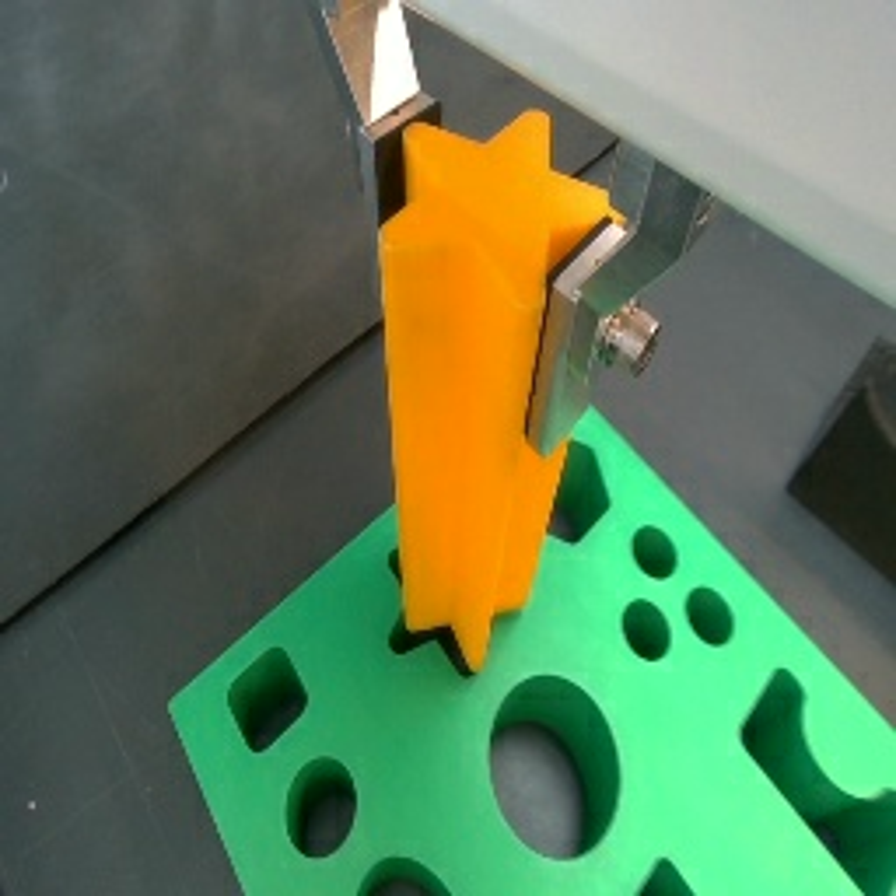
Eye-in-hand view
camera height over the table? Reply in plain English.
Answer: The camera is at 27.7 centimetres.
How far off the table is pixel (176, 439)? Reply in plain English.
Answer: It's 1.9 centimetres up.
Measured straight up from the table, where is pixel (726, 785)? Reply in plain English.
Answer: Its height is 4.9 centimetres.
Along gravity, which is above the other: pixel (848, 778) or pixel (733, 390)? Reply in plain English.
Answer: Pixel (848, 778) is higher.
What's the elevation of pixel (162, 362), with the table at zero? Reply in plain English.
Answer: It's 4.7 centimetres up.
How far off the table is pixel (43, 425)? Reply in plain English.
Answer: It's 5.3 centimetres up.
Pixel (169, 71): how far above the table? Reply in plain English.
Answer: It's 12.9 centimetres up.
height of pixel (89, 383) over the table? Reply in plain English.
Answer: Its height is 5.6 centimetres.
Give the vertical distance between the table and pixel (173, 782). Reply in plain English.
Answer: Its height is 0.0 centimetres.
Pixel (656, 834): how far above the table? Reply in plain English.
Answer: It's 4.9 centimetres up.
